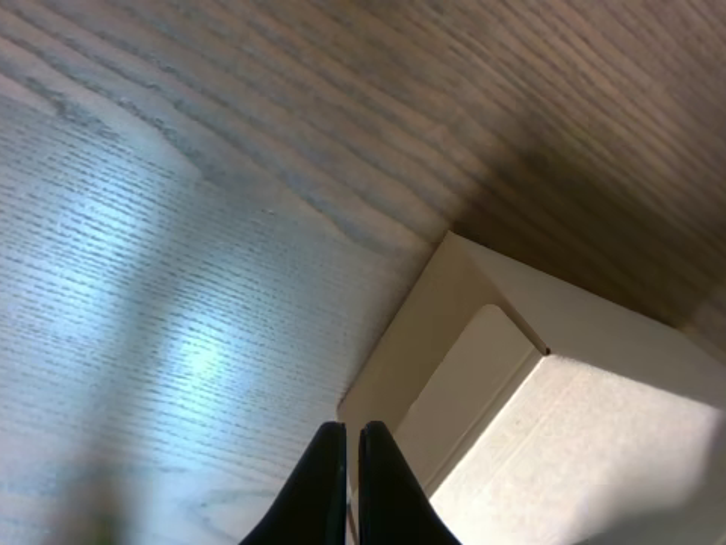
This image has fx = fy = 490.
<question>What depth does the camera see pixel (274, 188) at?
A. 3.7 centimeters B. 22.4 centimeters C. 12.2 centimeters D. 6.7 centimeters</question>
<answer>B</answer>
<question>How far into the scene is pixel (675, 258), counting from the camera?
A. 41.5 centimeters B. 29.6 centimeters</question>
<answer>B</answer>
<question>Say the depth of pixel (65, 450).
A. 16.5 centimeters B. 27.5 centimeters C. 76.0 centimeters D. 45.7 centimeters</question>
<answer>B</answer>
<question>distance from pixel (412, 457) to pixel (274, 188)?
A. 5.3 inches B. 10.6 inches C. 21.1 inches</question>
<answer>A</answer>
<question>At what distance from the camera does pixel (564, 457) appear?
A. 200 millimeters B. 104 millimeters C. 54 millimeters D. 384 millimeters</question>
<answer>A</answer>
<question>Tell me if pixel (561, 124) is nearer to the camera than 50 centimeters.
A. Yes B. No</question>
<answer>A</answer>
